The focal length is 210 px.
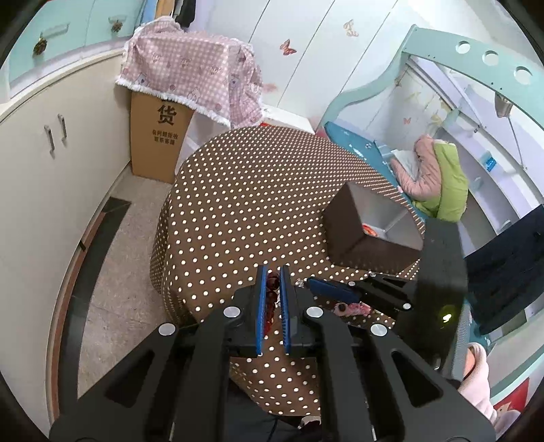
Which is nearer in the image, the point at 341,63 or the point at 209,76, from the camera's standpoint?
the point at 209,76

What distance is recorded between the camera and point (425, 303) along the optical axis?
0.253 feet

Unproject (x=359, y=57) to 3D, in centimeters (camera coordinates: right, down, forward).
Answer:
(66.7, -122.9, 113.0)

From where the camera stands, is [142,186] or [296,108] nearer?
[142,186]

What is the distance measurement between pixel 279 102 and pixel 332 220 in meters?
1.51

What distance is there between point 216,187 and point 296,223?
0.12 m

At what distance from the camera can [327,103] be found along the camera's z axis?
1.47 metres

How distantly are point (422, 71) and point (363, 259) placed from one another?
6.284 feet

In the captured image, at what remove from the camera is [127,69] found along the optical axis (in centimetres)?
55.7

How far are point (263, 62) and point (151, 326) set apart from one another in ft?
5.65

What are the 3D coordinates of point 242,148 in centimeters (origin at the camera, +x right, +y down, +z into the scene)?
(-5.2, -12.5, 35.2)

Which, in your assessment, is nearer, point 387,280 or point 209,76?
point 387,280

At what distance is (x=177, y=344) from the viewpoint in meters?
0.06

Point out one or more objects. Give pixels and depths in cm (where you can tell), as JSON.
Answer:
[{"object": "red bead bracelet", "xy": [271, 289]}, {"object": "floor", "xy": [112, 272], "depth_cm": 71.0}, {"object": "pink cloth", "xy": [190, 71], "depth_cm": 67.3}, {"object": "grey metal box", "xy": [371, 228]}, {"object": "blue bed", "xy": [358, 145], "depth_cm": 148.0}]

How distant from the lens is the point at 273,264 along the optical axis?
0.744ft

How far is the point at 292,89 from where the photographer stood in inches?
54.64

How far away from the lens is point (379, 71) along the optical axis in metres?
1.19

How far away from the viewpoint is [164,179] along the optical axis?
1.12 m
